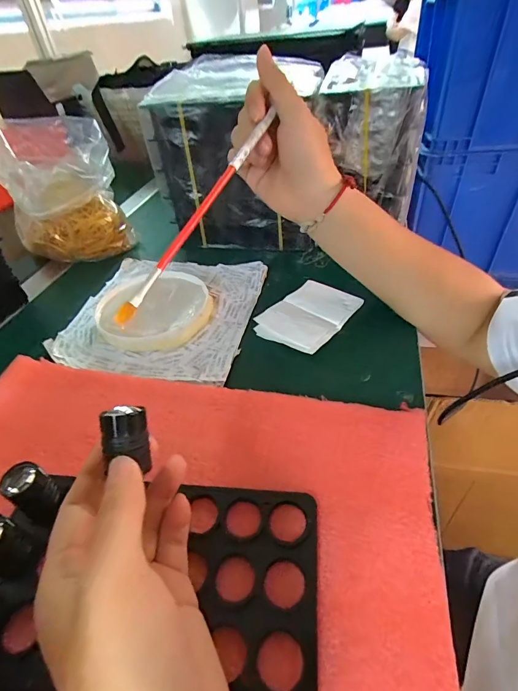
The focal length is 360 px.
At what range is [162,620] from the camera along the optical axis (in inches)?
5.35

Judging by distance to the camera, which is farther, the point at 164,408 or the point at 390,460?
the point at 164,408

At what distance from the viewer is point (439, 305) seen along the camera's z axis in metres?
0.347

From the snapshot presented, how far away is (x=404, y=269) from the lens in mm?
341

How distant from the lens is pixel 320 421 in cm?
27.2

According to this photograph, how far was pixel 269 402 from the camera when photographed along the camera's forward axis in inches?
11.29

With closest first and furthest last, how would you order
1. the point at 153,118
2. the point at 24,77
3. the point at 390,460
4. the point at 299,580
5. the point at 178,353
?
the point at 299,580 < the point at 390,460 < the point at 178,353 < the point at 153,118 < the point at 24,77

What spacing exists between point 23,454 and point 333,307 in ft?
0.984

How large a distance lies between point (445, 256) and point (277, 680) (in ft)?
1.119

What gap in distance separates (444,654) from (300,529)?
0.280 ft

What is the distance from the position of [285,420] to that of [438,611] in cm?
13.9

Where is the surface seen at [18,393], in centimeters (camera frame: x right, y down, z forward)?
(-20.2, 4.0, 30.3)

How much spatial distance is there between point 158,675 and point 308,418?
0.175 meters

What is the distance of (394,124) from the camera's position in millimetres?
358

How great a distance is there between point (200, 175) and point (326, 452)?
359 millimetres

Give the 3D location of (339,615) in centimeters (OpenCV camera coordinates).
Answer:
(4.1, 13.9, 18.6)

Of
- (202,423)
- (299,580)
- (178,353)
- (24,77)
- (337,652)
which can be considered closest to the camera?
(337,652)

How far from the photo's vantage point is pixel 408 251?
33.8 centimetres

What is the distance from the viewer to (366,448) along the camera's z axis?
0.252m

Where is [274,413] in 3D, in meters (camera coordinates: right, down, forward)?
(0.012, 0.053, 0.278)

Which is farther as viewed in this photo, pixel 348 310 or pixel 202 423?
pixel 348 310

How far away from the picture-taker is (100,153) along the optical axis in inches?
18.84

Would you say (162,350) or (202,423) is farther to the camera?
(162,350)
